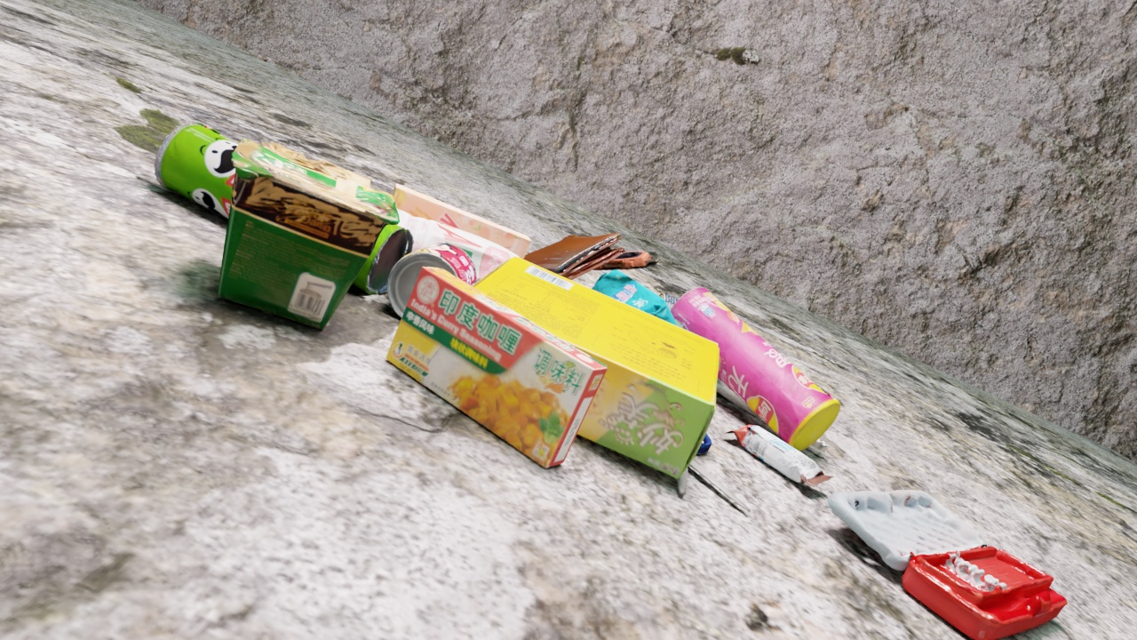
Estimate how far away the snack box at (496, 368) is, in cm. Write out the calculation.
Opposite edges: (403, 313), (582, 420)
Real size ≈ 14.7 cm
Size in the image = sqrt((582 - 403)^2 + (420 - 313)^2) = 209 px
Focal length ≈ 820 px
Distance = focal length * real size / size in the image = 820 * 14.7 / 209 = 57.7 cm
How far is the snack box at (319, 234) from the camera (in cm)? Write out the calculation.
Opposite edges: (235, 168), (398, 221)
Real size ≈ 12.8 cm
Size in the image = sqrt((398 - 235)^2 + (221 - 168)^2) = 171 px
Distance = focal length * real size / size in the image = 820 * 12.8 / 171 = 61.4 cm
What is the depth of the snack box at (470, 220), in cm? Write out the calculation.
Opposite edges: (393, 194), (529, 248)
Real size ≈ 15.9 cm
Size in the image = sqrt((529 - 393)^2 + (248 - 194)^2) = 146 px
Distance = focal length * real size / size in the image = 820 * 15.9 / 146 = 89.3 cm
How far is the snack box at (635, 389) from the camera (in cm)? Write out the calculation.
Opposite edges: (474, 286), (715, 391)
Real size ≈ 21.8 cm
Size in the image = sqrt((715 - 474)^2 + (391 - 286)^2) = 263 px
Distance = focal length * real size / size in the image = 820 * 21.8 / 263 = 68.0 cm
